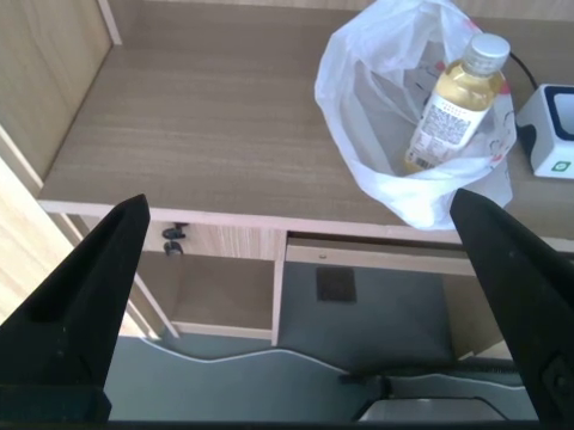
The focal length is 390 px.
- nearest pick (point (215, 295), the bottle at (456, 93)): bottle at (456, 93)
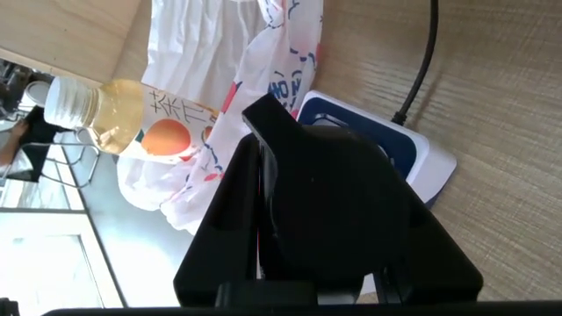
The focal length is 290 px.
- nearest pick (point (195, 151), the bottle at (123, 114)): bottle at (123, 114)
